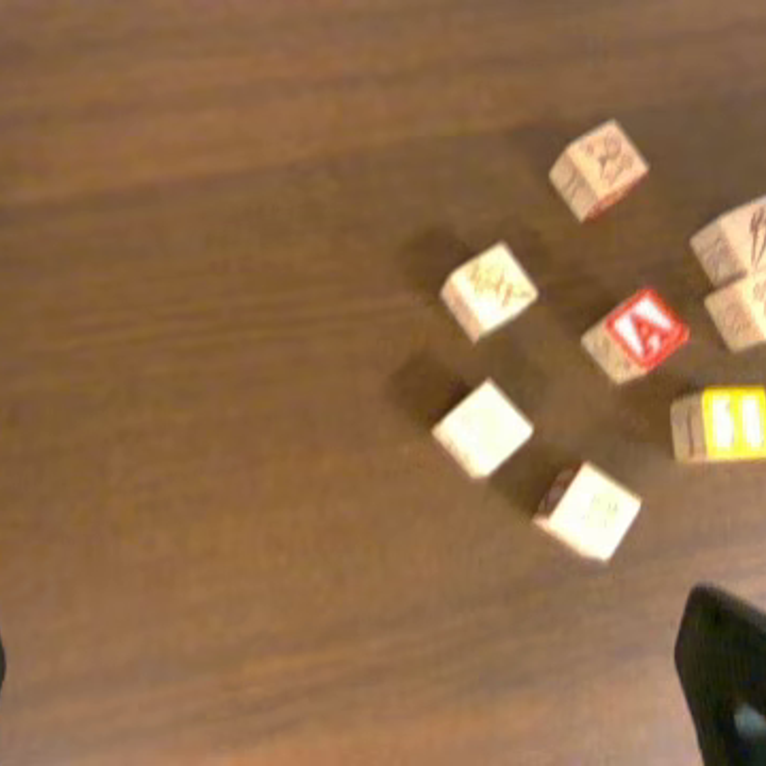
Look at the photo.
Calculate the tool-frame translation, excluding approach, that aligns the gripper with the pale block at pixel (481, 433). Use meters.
0.061 meters right, 0.082 meters down
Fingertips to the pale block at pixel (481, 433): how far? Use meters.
0.220 meters
